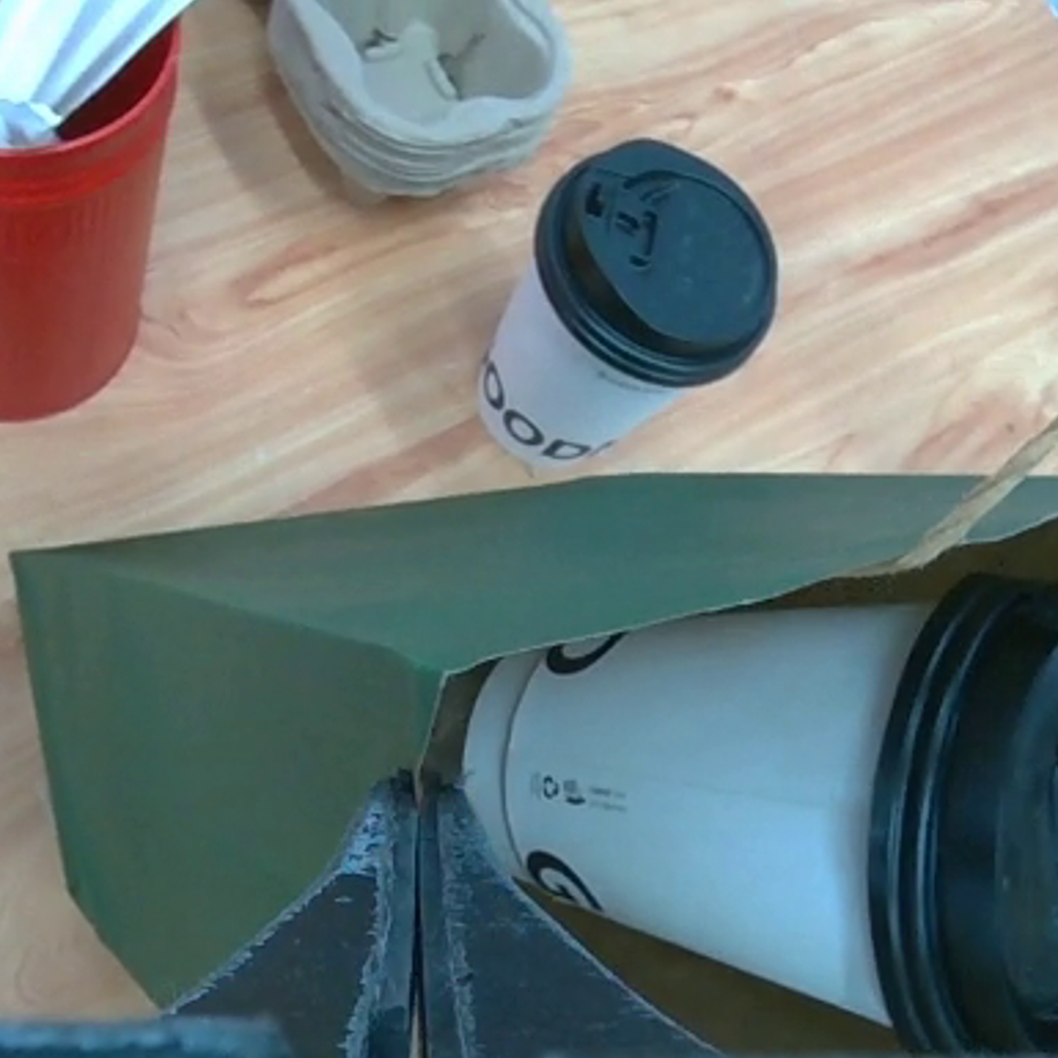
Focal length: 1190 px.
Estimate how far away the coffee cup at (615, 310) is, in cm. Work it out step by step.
Actual size ≈ 8.0 cm
Endpoints: (524, 276), (742, 359)
Apparent size = √((742 - 524)² + (359 - 276)²) = 233 px
Distance = focal length × actual size / apparent size = 1190 × 8.0 / 233 = 40.9 cm
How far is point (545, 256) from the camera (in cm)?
40.0
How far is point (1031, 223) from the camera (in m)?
0.642
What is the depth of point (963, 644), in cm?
19.5
